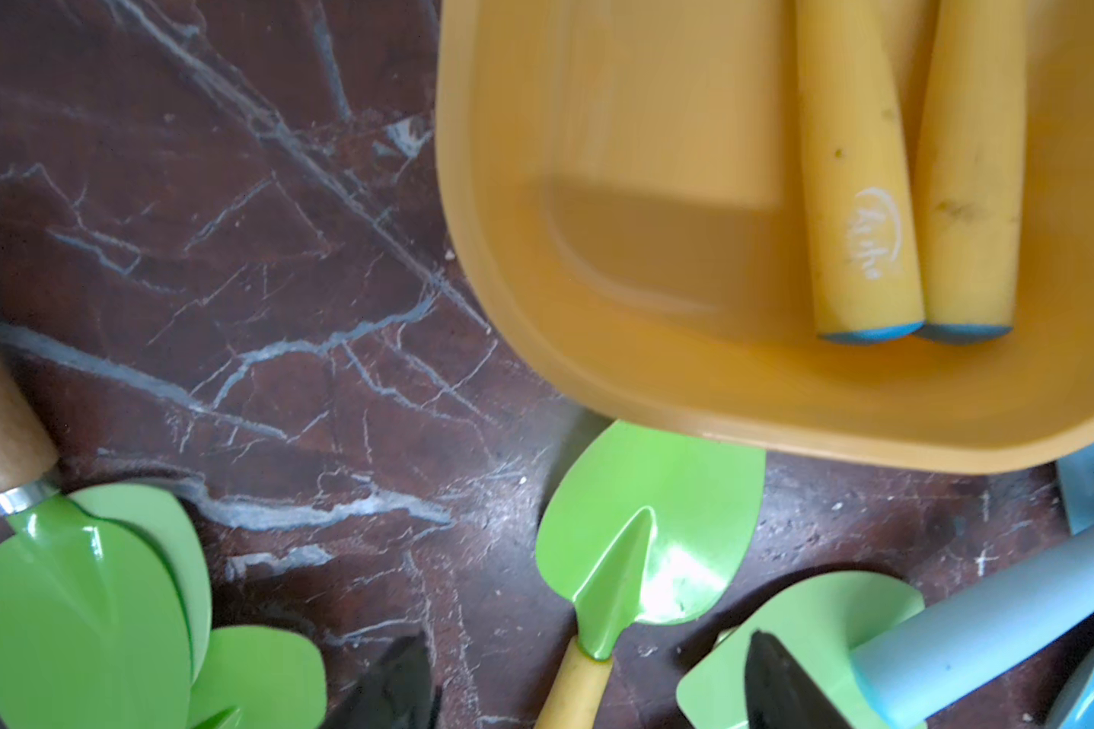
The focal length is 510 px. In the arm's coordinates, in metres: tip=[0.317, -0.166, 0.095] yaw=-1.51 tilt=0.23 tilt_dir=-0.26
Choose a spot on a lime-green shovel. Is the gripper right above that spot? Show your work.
Lime-green shovel: at (651, 515)
Going straight down, the gripper lands at: (568, 475)
Gap right in the picture ≈ 0.028 m
Gap up in the picture ≈ -0.015 m
Picture right, in the arm's axes = (cos(yaw), sin(yaw)) = (cos(-1.51), sin(-1.51)) = (0.061, -0.998)
Picture up, in the arm's axes = (-sin(yaw), cos(yaw)) = (0.998, 0.061)
Move = gap right × picture right + gap up × picture up = 0.028 × (0.061, -0.998) + (-0.015) × (0.998, 0.061) = (-0.013, -0.029) m
Target = tip + move = (0.317, -0.166) + (-0.013, -0.029) = (0.304, -0.195) m
Length of the move = √((-0.013)² + (-0.029)²) = 0.032 m
Lined up (within 0.02 m)? 0.032 ≥ 0.02, so no
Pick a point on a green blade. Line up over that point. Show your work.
Green blade: at (72, 607)
Going straight down, the gripper lands at: (568, 475)
Gap right in the picture ≈ -0.168 m
Gap up in the picture ≈ -0.043 m
Picture right, in the arm's axes = (cos(yaw), sin(yaw)) = (cos(-1.51), sin(-1.51)) = (0.061, -0.998)
Picture up, in the arm's axes = (-sin(yaw), cos(yaw)) = (0.998, 0.061)
Move = gap right × picture right + gap up × picture up = -0.168 × (0.061, -0.998) + (-0.043) × (0.998, 0.061) = (-0.053, 0.165) m
Target = tip + move = (0.317, -0.166) + (-0.053, 0.165) = (0.264, -0.001) m
Length of the move = √((-0.053)² + 0.165²) = 0.173 m
Lined up to begin with (within 0.02 m)? 0.173 ≥ 0.02, so no
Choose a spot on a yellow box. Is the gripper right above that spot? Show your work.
Yellow box: at (615, 100)
Going straight down, the gripper lands at: (568, 475)
Gap right in the picture ≈ 0.014 m
Gap up in the picture ≈ 0.106 m
Picture right, in the arm's axes = (cos(yaw), sin(yaw)) = (cos(-1.51), sin(-1.51)) = (0.061, -0.998)
Picture up, in the arm's axes = (-sin(yaw), cos(yaw)) = (0.998, 0.061)
Move = gap right × picture right + gap up × picture up = 0.014 × (0.061, -0.998) + 0.106 × (0.998, 0.061) = (0.107, -0.008) m
Target = tip + move = (0.317, -0.166) + (0.107, -0.008) = (0.424, -0.174) m
Length of the move = √(0.107² + (-0.008)²) = 0.107 m
Lined up (within 0.02 m)? 0.107 ≥ 0.02, so no
